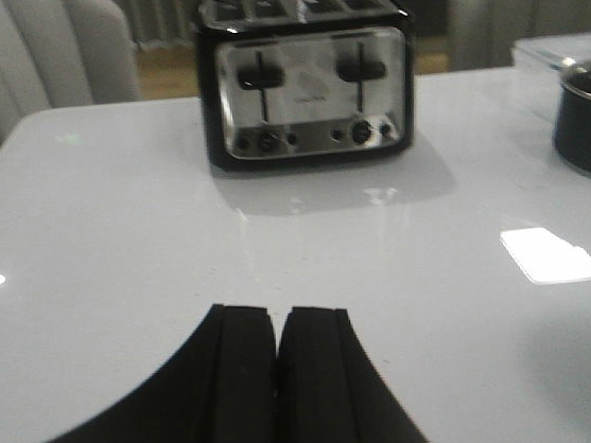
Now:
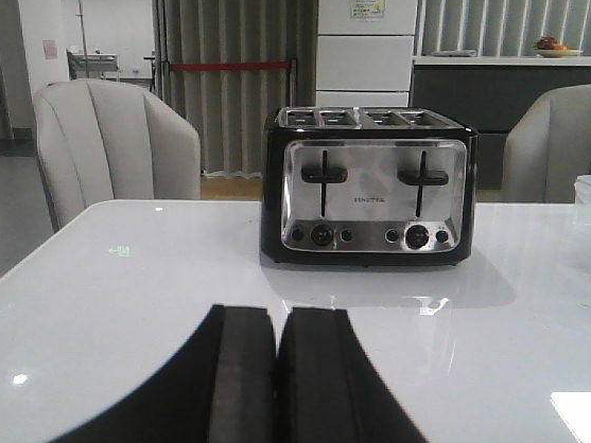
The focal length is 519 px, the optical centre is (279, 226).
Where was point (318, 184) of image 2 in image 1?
[257, 90]
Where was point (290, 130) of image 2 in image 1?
[219, 32]
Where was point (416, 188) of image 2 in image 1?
[355, 84]
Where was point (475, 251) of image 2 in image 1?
[418, 135]
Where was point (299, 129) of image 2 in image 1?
[229, 29]
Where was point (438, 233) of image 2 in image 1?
[382, 127]
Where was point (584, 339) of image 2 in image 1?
[514, 221]
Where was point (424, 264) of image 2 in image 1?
[371, 158]
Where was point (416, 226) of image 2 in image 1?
[360, 122]
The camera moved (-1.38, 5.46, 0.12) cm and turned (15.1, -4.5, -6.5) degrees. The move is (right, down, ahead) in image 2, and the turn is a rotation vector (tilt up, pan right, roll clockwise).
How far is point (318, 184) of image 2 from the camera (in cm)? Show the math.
Same point in image 1: (257, 90)
Lens distortion: small
With the camera's turn undone = (257, 90) rotated by (-15.1, 4.5, 6.5) degrees = (305, 230)
Parallax in y = 230 - 184 = 46 px
Pixels from centre = 230 - 226 = 4 px
Depth = (focal length * move down - pixels from centre * move ahead) / parallax = (519 * 5.46 - 4 * 0.12) / 46 = (2833.74 - 0.48) / 46 = 2833.26 / 46 = 61.6 cm
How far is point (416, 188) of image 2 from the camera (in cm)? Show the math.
Same point in image 1: (355, 84)
Lens distortion: small
With the camera's turn undone = (355, 84) rotated by (-15.1, 4.5, 6.5) degrees = (402, 234)
Parallax in y = 234 - 188 = 46 px
Pixels from centre = 234 - 226 = 8 px
Depth = (focal length * move down - pixels from centre * move ahead) / parallax = (519 * 5.46 - 8 * 0.12) / 46 = (2833.74 - 0.96) / 46 = 2832.78 / 46 = 61.6 cm
